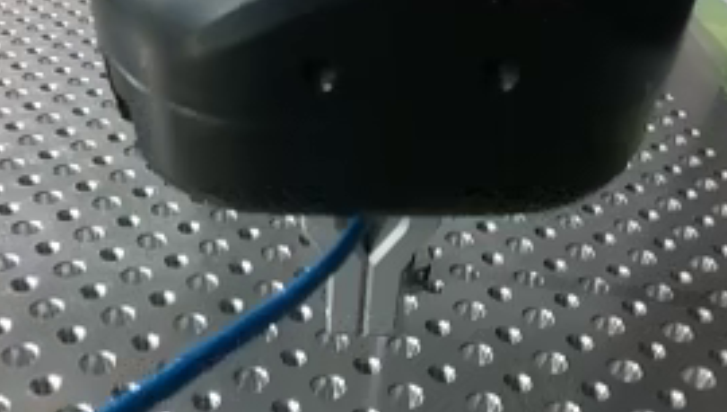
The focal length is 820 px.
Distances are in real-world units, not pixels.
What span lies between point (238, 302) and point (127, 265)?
3.8cm

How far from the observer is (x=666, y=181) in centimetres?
33.2

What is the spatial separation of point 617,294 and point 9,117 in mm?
236

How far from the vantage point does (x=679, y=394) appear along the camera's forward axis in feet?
0.73

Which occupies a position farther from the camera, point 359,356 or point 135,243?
point 135,243

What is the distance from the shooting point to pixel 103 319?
0.22m

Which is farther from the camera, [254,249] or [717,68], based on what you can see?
[717,68]

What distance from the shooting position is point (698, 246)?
0.29 meters

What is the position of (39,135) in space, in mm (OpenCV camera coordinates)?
(-125, -27, 310)

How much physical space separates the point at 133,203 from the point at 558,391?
5.94 inches

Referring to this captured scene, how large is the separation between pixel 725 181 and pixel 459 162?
0.923 ft

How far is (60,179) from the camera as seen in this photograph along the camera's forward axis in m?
0.28

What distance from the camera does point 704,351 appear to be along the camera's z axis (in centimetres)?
23.8

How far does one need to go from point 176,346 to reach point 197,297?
0.02 m

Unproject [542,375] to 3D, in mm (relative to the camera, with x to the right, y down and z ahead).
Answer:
(48, 46, 221)

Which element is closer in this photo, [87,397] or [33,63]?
[87,397]

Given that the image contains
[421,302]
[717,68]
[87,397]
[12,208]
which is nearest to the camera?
[87,397]

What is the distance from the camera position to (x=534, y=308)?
24.8cm

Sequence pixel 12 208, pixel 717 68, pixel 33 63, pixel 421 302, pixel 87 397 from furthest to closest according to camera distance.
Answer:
pixel 717 68, pixel 33 63, pixel 12 208, pixel 421 302, pixel 87 397

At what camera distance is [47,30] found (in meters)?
0.41

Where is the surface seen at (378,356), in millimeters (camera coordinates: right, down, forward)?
(4, 41, 219)

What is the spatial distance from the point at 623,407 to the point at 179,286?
0.13m

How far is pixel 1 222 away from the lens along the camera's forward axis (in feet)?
0.84
